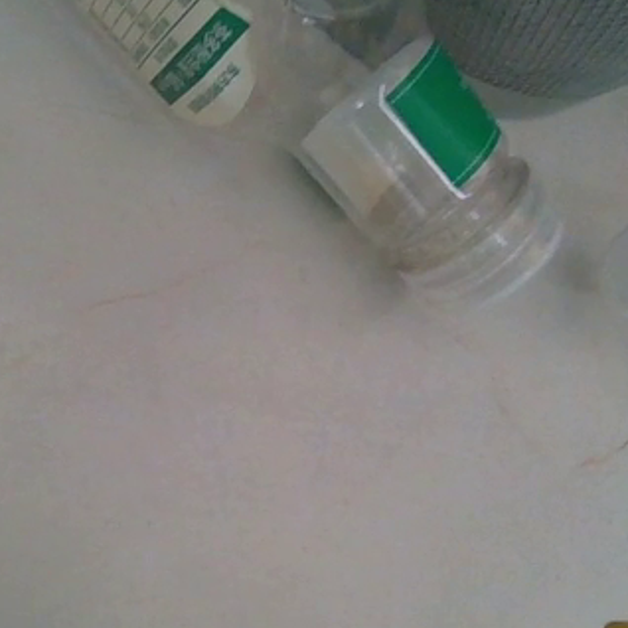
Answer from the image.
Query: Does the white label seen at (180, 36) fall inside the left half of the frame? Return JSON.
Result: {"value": "yes"}
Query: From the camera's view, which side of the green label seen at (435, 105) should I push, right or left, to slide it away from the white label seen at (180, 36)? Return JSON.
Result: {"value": "left"}
